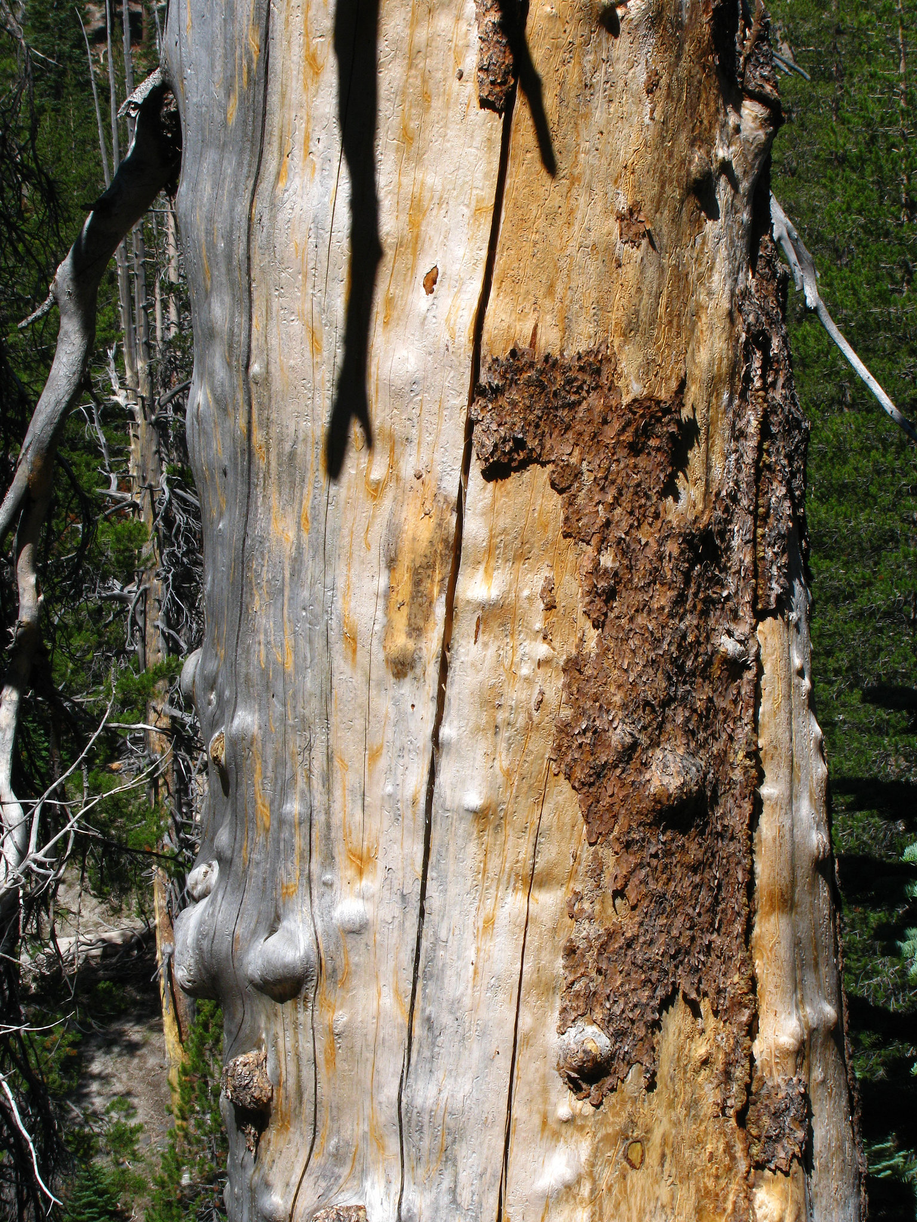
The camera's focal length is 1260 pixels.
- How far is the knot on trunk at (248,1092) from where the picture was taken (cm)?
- around 97.7 cm
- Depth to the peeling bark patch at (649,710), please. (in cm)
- around 91.4 cm
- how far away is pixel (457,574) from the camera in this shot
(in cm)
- around 91.4 cm
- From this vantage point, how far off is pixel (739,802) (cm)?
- around 96.5 cm
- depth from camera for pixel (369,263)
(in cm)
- around 92.4 cm
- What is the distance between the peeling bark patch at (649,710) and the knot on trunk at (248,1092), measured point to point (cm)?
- around 43.1 cm
